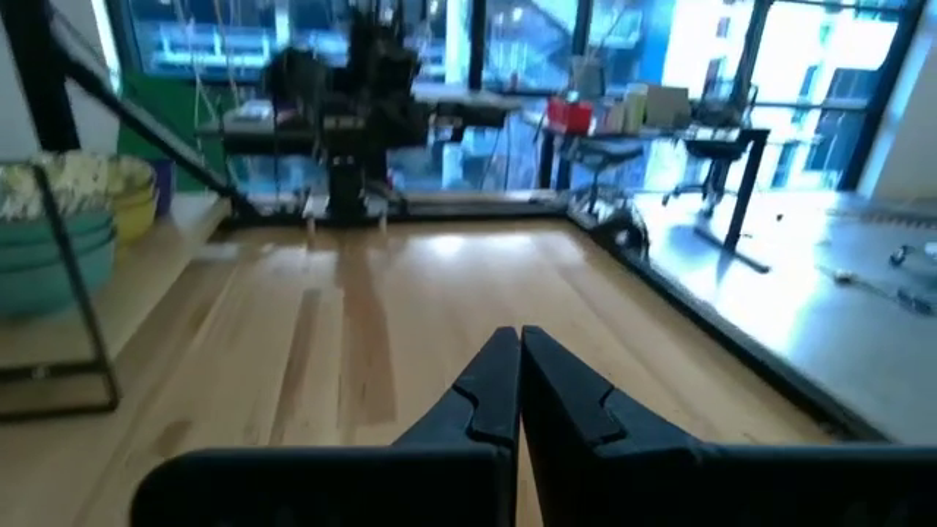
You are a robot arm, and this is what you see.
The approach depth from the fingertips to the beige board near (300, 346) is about 0.286 m.
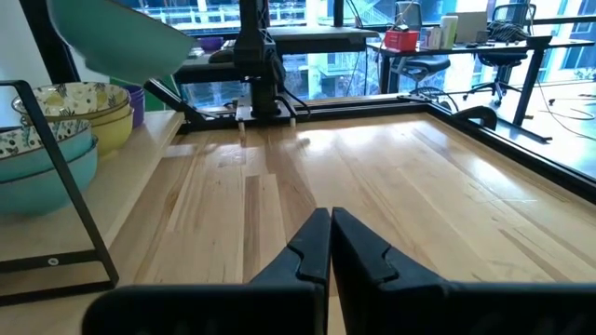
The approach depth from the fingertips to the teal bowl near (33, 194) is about 0.137 m.
